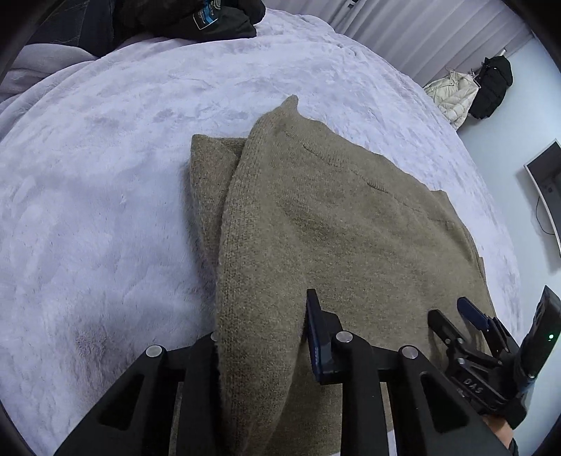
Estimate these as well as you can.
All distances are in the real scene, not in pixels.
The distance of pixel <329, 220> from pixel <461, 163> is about 64.3 cm.
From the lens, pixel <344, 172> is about 19.1 cm away.
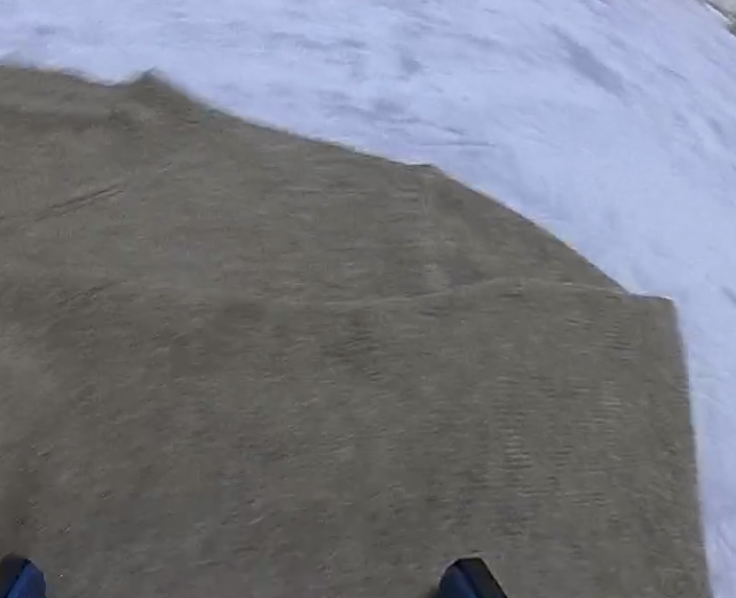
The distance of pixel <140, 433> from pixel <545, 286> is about 12.2 cm.
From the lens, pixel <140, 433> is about 12.4 cm away.
